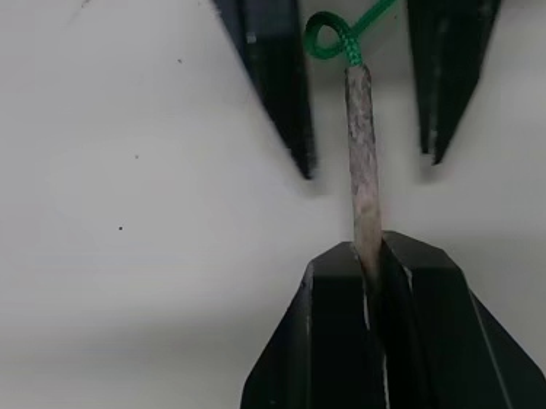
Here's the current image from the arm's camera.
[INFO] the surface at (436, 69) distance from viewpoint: 8.9 centimeters
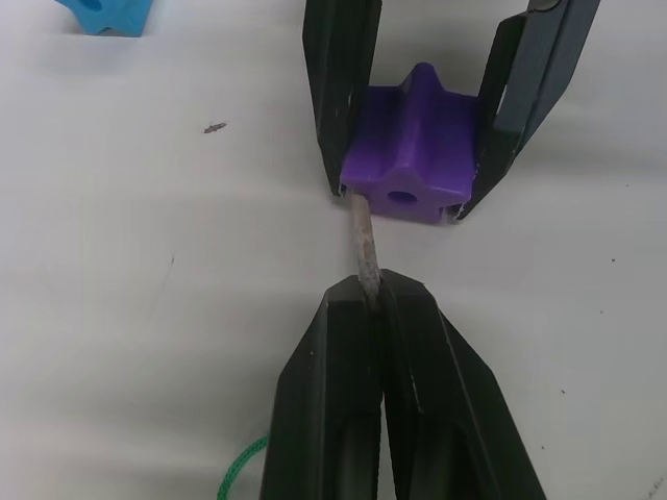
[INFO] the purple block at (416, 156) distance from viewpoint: 9.5 centimeters
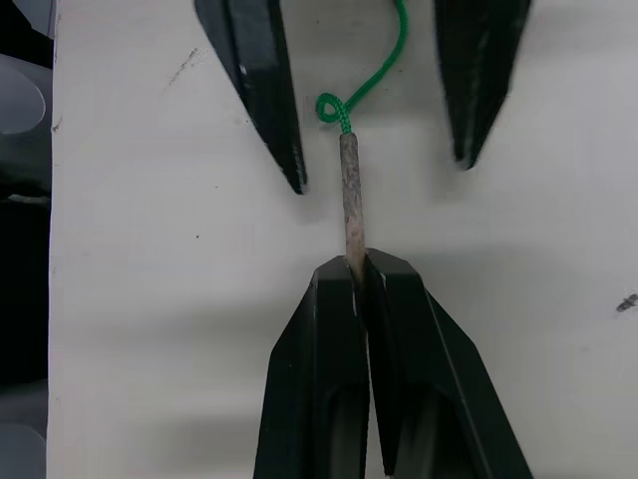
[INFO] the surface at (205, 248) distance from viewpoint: 11.4 centimeters
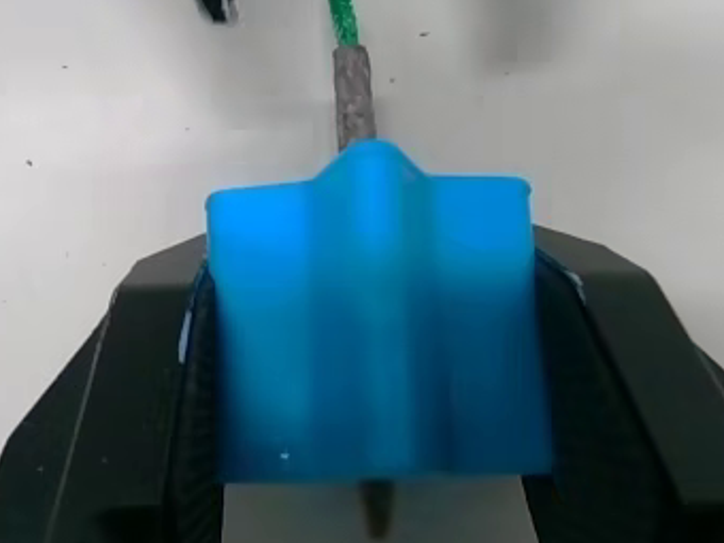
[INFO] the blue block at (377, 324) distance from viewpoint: 7.5 centimeters
